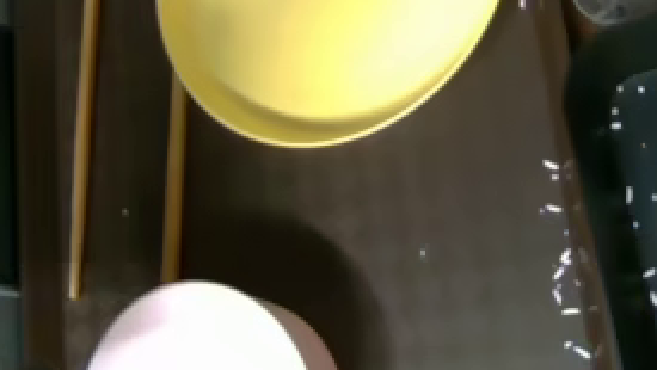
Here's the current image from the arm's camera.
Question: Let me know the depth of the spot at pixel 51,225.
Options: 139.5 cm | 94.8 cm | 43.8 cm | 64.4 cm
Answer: 43.8 cm

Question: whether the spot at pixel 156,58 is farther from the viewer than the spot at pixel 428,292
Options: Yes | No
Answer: Yes

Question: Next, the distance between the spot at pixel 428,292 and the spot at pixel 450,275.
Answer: 1.2 cm

